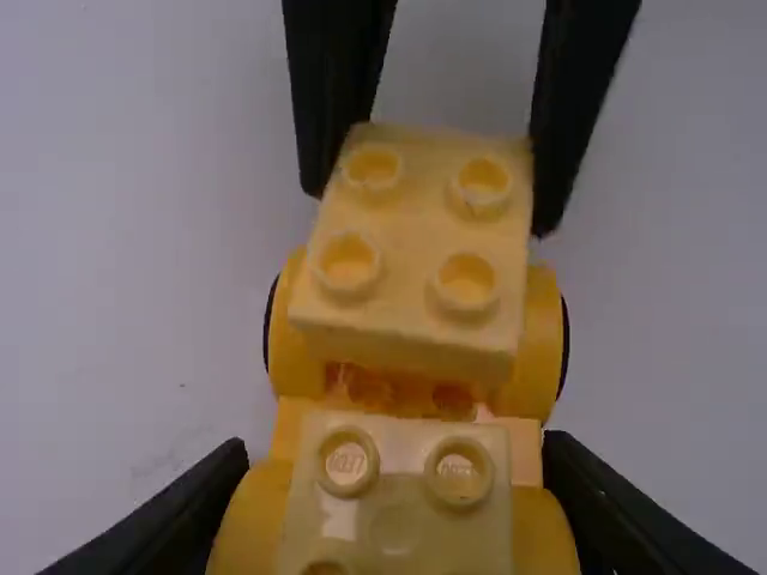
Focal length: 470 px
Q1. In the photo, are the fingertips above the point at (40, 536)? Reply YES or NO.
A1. YES.

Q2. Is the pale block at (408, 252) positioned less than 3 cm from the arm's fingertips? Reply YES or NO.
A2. NO.

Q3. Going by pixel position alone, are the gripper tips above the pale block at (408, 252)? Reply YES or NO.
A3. NO.

